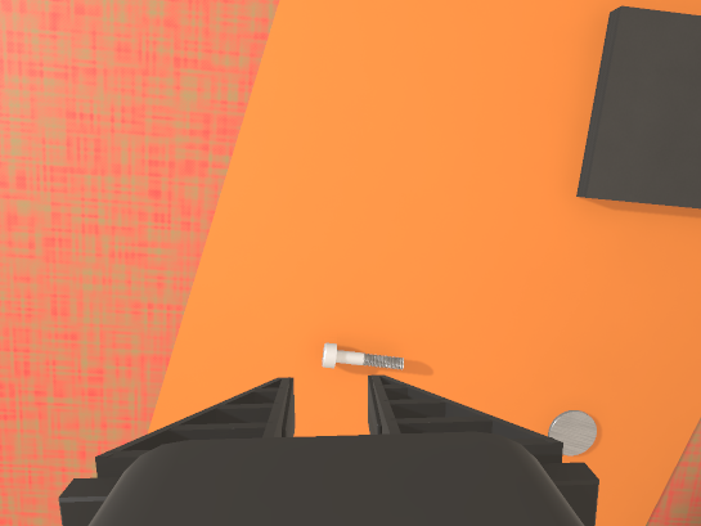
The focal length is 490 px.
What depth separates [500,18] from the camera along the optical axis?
0.213 metres

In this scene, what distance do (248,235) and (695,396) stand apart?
23.9 cm

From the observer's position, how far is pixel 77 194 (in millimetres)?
216

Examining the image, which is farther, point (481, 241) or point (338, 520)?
point (481, 241)

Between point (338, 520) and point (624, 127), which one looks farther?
point (624, 127)

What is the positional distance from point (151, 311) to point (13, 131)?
97mm

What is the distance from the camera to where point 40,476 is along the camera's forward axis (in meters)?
0.240

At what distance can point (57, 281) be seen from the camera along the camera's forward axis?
0.223 meters

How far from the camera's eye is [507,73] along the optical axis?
0.218m

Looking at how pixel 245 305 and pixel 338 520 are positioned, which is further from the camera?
pixel 245 305

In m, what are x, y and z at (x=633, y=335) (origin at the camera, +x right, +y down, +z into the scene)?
(0.140, 0.036, 0.246)

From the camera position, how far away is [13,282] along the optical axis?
0.222m

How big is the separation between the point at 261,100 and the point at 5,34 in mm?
108

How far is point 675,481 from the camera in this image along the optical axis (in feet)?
0.869

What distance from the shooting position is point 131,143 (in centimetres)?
21.4

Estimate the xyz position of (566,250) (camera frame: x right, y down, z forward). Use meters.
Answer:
(0.102, -0.006, 0.235)

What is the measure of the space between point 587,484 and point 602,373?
18.7 cm
